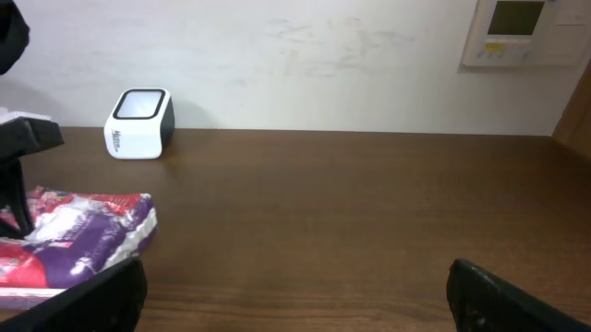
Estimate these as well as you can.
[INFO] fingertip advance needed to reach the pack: 127 mm
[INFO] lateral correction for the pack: left
